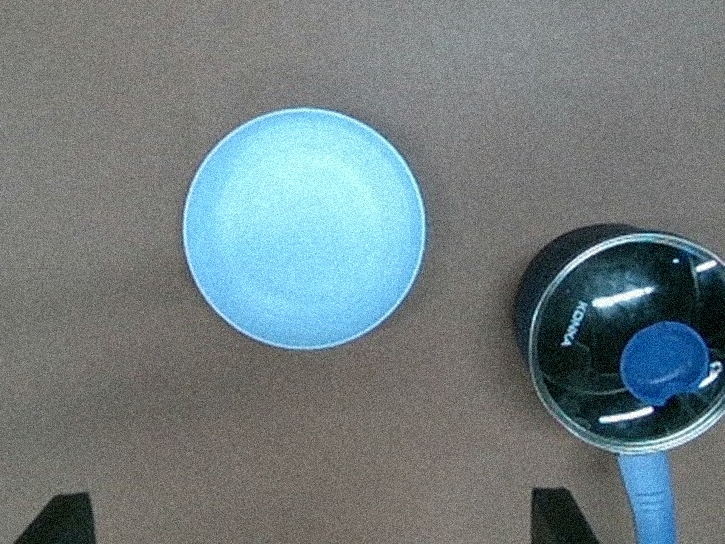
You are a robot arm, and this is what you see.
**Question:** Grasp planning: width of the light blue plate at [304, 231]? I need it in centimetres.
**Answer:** 19.9

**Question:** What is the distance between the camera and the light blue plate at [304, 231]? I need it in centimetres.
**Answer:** 62.2

